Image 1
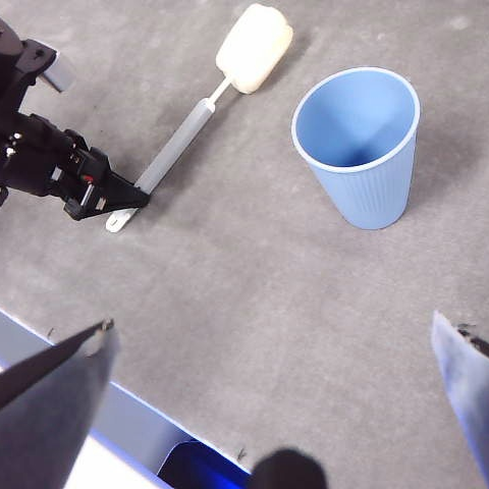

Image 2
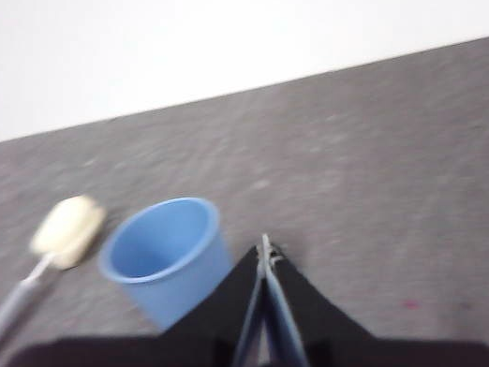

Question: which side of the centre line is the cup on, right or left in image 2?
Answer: Left.

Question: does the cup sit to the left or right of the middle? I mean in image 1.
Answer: Right.

